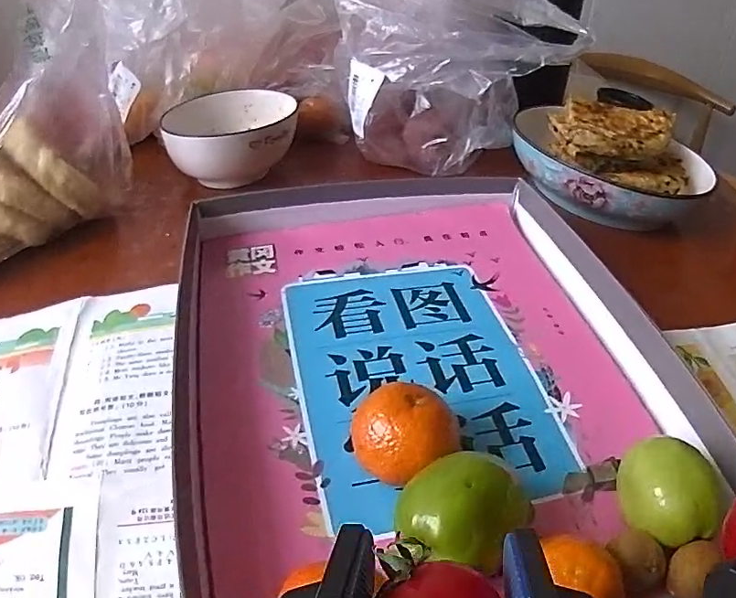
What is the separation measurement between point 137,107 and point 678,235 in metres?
0.489

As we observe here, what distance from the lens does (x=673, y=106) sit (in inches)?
46.63

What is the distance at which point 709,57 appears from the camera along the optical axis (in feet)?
3.833

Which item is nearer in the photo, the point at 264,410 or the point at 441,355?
the point at 264,410

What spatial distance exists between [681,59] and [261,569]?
1459 mm

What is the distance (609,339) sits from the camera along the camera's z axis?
293mm

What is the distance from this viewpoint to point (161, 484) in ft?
0.755

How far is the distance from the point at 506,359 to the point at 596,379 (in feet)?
0.158

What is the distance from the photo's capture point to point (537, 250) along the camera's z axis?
1.190 feet

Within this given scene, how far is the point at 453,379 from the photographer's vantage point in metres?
0.267

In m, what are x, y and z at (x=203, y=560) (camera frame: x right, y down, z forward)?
(-0.064, 0.094, 0.188)

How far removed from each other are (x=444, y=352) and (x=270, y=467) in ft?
0.350

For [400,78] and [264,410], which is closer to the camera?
[264,410]

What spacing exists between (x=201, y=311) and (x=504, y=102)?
318 millimetres

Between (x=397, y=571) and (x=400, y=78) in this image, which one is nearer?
(x=397, y=571)

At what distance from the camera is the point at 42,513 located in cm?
21.3

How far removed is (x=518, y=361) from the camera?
0.910 ft

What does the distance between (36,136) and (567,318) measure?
393 millimetres

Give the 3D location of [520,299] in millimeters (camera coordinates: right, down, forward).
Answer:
(88, -1, 321)

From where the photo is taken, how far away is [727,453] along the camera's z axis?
20.4cm

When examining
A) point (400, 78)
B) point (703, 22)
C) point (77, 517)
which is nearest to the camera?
point (77, 517)

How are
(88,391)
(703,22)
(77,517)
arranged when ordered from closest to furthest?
(77,517) → (88,391) → (703,22)

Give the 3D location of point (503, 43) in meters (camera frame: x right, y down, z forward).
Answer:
(0.099, -0.206, 0.407)
